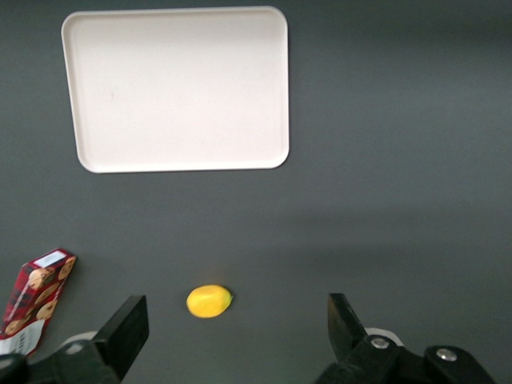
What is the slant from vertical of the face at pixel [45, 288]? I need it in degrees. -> 9 deg
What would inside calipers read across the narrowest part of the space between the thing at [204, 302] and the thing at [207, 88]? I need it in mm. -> 219 mm
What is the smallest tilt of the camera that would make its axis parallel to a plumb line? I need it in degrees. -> 10 deg
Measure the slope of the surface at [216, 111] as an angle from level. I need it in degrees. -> 0 deg
